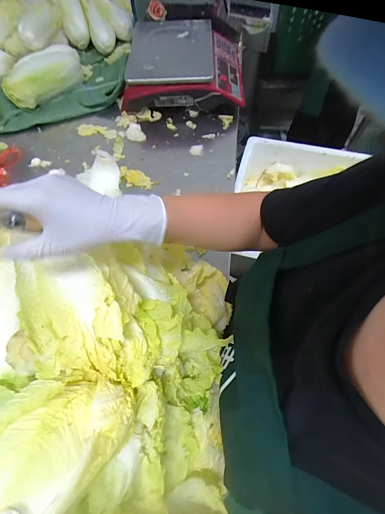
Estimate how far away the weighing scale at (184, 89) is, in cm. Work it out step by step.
Edge pixels: (125, 72), (241, 72)
Real size ≈ 32.5 cm
Size in pixels = 241 - 125 = 116 px
Focal length ≈ 270 px
Distance = focal length * real size / size in pixels = 270 * 32.5 / 116 = 75.6 cm
